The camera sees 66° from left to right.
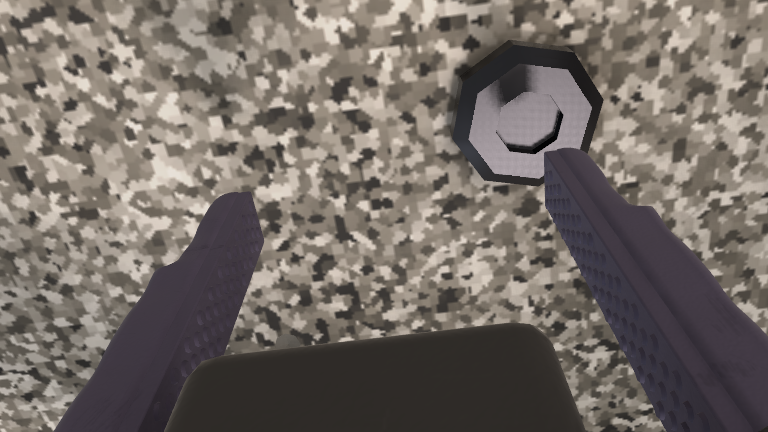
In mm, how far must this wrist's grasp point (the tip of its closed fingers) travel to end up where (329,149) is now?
50

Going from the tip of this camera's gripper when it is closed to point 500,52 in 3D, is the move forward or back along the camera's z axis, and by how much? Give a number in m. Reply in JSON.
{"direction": "forward", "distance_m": 0.019}

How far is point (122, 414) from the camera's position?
9.3 centimetres

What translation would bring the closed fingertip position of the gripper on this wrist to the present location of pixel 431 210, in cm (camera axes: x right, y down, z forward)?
(1.3, 0.3, 5.1)

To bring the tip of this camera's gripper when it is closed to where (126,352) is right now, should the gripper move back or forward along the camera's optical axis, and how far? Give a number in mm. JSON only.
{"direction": "back", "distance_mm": 61}

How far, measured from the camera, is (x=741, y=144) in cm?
20.8

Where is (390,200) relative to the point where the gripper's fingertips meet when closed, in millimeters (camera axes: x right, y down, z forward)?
(-2, -1, 49)

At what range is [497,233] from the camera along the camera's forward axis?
0.736 ft

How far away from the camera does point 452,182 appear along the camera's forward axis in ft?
0.704

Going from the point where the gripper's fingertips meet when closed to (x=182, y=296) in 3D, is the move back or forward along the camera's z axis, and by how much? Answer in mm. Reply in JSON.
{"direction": "back", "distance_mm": 47}

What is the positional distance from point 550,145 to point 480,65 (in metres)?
0.035

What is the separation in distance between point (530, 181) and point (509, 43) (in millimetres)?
46

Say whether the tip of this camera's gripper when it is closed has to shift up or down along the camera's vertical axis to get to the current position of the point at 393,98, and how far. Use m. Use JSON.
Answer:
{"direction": "up", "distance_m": 0.034}

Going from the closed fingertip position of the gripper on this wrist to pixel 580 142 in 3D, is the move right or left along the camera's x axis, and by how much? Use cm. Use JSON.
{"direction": "right", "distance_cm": 6.0}

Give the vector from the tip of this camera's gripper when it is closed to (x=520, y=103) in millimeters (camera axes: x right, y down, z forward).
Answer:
(40, -31, 24)

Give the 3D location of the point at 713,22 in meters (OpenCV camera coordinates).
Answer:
(0.104, -0.061, 0.189)

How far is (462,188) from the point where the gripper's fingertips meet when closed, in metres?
0.053

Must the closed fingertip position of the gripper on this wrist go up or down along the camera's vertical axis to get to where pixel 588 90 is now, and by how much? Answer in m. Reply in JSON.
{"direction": "up", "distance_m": 0.035}

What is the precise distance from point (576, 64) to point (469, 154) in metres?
0.043

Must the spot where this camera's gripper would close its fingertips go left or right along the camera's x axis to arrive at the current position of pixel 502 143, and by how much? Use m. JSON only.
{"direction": "right", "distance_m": 0.035}
